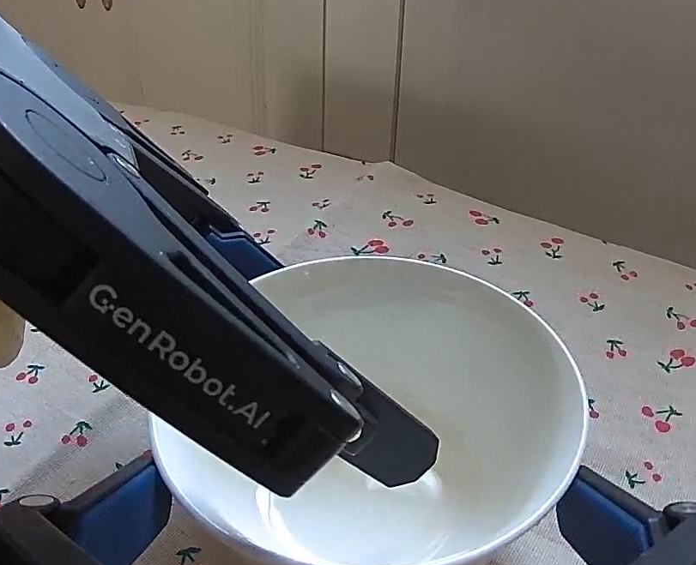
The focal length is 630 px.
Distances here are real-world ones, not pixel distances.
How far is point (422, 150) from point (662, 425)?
45.2 cm

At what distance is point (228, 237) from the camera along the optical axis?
193 millimetres

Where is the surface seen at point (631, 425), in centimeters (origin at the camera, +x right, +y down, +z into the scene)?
(10.4, 5.2, 21.5)

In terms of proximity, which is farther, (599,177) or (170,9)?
(170,9)

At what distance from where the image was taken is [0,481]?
0.624ft

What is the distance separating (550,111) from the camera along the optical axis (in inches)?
20.95

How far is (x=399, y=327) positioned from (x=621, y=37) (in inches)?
16.04

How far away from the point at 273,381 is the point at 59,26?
0.922 metres

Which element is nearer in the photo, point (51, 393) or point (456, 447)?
point (456, 447)

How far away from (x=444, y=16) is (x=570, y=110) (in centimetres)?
14.0

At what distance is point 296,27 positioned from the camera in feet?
2.056

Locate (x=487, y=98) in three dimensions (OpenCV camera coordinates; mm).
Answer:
(125, -169, 558)

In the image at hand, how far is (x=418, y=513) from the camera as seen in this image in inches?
6.67

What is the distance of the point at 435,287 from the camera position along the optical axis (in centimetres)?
18.3

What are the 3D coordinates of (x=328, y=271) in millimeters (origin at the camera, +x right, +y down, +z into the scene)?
(-6, -3, 188)

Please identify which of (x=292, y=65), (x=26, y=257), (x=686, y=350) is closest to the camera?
(x=26, y=257)

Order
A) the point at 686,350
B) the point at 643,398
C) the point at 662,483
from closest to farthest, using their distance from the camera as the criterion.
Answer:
the point at 662,483, the point at 643,398, the point at 686,350

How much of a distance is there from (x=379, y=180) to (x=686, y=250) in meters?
0.335

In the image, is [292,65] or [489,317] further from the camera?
[292,65]

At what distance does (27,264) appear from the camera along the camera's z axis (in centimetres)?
7.3

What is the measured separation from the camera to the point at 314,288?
0.623ft

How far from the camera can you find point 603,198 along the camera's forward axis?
1.787ft

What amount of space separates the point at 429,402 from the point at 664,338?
0.132 meters
